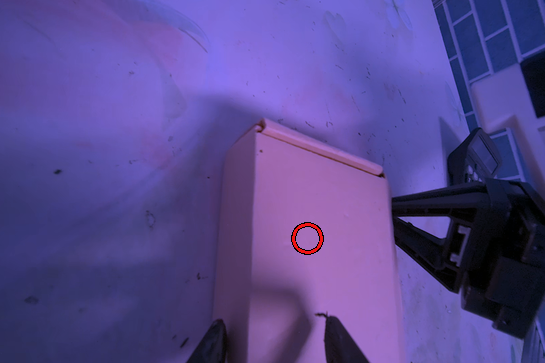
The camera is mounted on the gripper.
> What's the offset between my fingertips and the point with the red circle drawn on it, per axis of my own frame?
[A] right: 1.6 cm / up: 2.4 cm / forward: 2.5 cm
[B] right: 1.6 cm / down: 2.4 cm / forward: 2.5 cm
A
